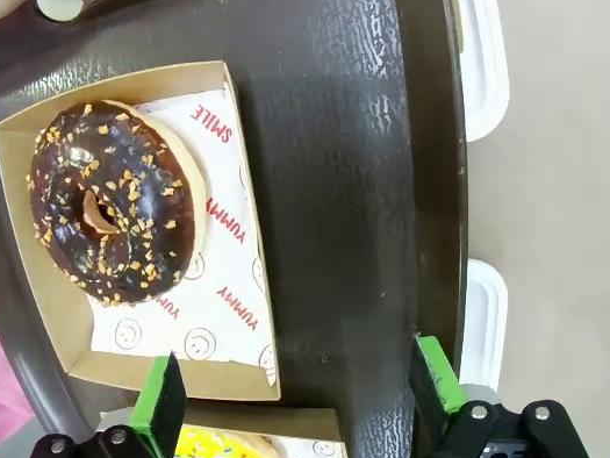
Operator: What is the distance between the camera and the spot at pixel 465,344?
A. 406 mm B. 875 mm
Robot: A.
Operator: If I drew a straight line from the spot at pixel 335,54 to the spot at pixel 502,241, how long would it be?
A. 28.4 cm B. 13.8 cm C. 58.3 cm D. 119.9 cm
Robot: A.
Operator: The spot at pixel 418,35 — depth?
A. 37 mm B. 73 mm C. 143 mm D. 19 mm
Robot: C.
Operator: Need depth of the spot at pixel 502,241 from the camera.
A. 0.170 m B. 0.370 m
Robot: B.
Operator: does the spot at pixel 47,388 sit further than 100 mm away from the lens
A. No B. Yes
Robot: B.
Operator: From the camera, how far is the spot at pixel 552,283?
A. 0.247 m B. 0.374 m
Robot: B.
